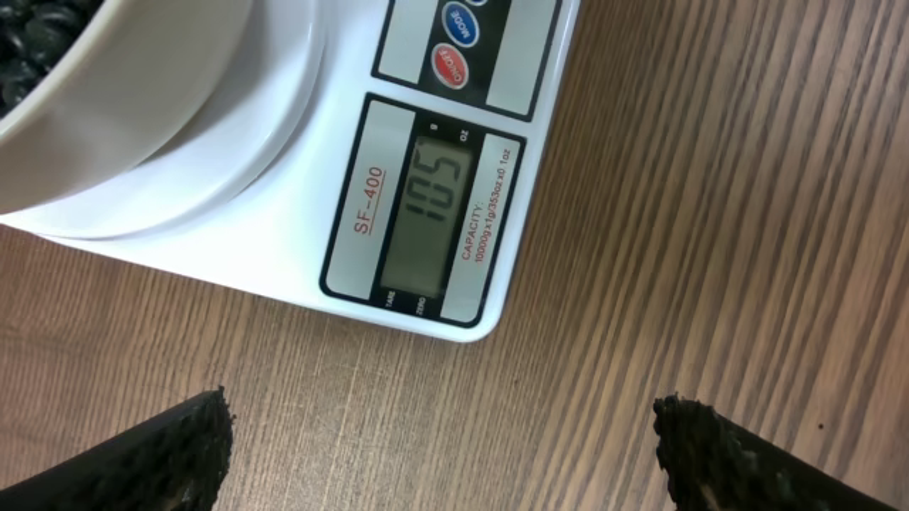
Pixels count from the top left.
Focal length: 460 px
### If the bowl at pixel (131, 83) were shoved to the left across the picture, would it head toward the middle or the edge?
the edge

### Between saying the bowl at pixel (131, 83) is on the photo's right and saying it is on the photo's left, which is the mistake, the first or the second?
the first

